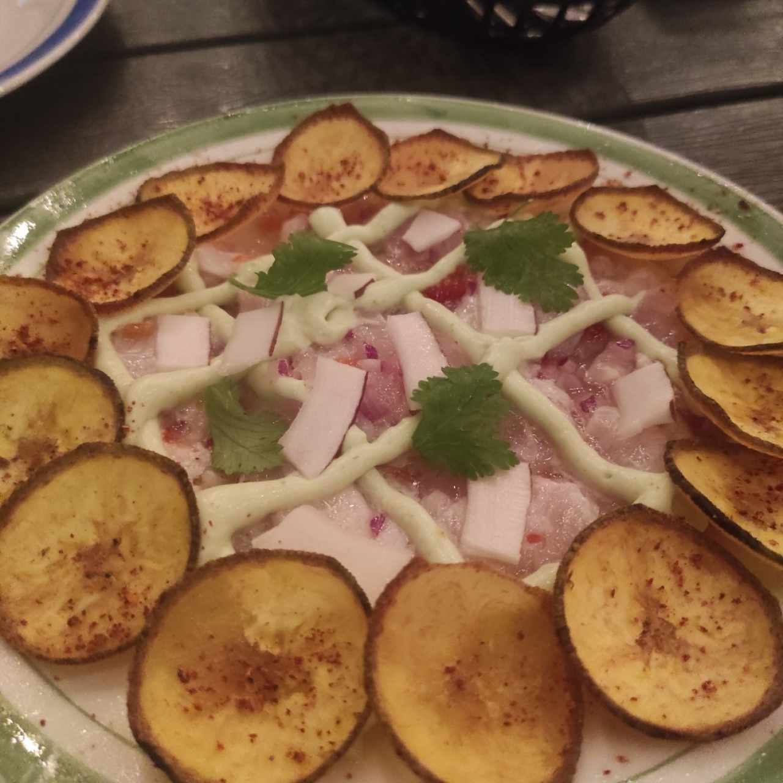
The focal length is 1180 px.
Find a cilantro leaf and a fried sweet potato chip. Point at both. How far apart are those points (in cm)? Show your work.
Cilantro leaf: at (300, 265), depth ≈ 32.5 cm
Fried sweet potato chip: at (643, 224), depth ≈ 34.7 cm
Difference across the image ≈ 10.0 cm
Depth difference = 34.7 − 32.5 = 2.2 cm
Straight-line distance = √(difference across the image² + depth difference²) = √(10.0² + 2.2²) = 10.2 cm
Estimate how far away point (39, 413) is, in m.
0.290
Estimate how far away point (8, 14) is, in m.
0.441
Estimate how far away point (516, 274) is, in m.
0.334
